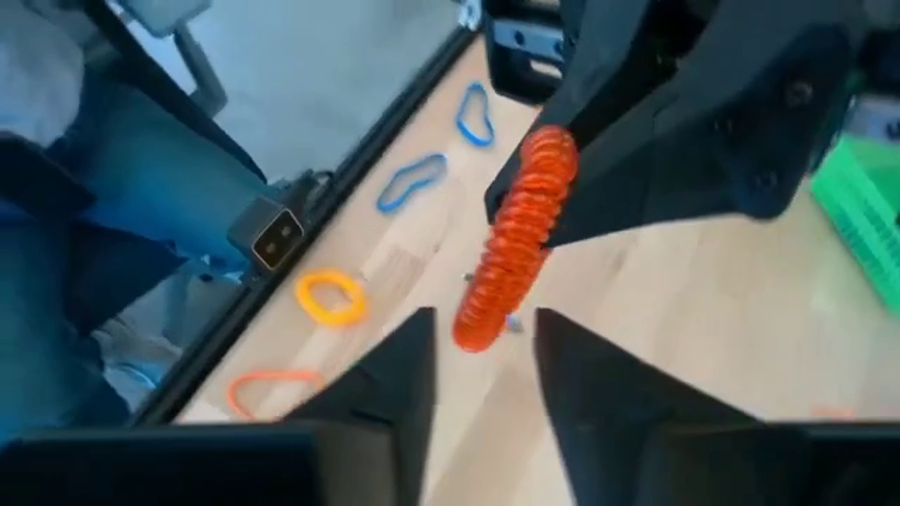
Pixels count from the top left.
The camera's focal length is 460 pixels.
[request] Would moving the gripper 100 mm in its pointing direction leave it still before the green basket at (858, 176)? Answer in JSON.
[reply] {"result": true}
[request] I need to line up with the green basket. How far sideways? Report lengths in mm. Answer in JSON. Positive means right.
[reply] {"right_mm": 307}
